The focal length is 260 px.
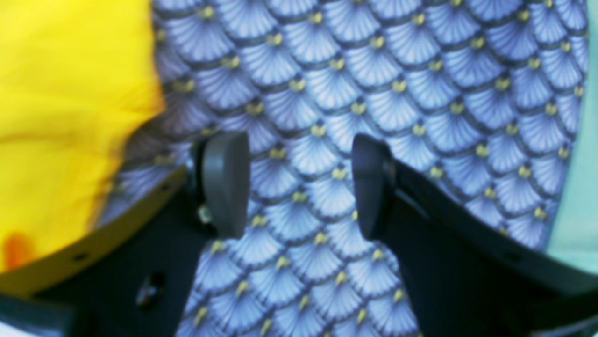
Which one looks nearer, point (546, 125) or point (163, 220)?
point (163, 220)

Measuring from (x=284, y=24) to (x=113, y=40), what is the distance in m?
0.090

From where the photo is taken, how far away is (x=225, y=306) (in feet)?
0.487

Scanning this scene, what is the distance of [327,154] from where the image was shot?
0.153 m

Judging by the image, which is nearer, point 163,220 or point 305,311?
point 163,220

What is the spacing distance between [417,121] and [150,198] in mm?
148

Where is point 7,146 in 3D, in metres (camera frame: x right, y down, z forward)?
(-0.147, -0.011, 0.126)

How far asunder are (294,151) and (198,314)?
10.8cm

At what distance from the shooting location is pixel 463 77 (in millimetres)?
161

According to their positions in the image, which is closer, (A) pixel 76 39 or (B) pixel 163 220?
(B) pixel 163 220

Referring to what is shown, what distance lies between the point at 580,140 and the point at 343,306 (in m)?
0.199

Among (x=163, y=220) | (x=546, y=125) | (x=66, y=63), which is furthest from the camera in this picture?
(x=546, y=125)

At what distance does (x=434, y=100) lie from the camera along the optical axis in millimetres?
159

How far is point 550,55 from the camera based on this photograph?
0.545 feet

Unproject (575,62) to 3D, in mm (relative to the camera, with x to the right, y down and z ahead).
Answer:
(185, -72, 169)

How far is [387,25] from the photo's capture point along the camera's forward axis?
0.508 feet

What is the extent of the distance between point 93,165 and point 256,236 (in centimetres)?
9.3

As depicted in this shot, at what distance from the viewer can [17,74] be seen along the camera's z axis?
124 mm

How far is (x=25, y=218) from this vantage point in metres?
0.129

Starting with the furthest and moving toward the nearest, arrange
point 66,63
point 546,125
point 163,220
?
point 546,125 > point 66,63 > point 163,220

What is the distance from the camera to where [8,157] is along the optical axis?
12.6 centimetres

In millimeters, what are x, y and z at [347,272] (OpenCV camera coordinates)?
(29, 63, 157)
